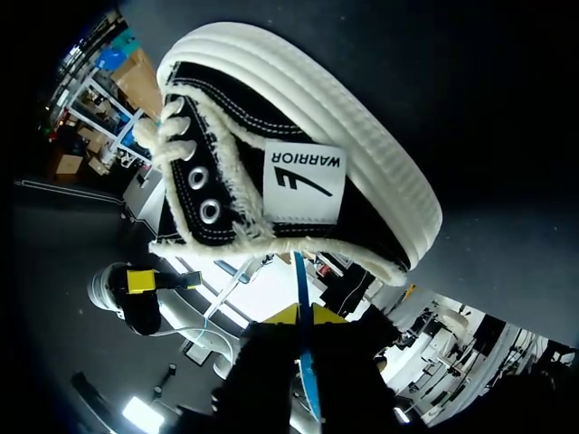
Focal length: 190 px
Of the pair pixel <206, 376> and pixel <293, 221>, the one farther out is pixel <206, 376>.
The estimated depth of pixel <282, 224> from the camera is 8.8 centimeters.
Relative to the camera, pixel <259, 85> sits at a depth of 6.8 centimeters.
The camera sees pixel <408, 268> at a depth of 10.7 centimeters.
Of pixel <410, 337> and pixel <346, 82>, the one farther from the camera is pixel <410, 337>.
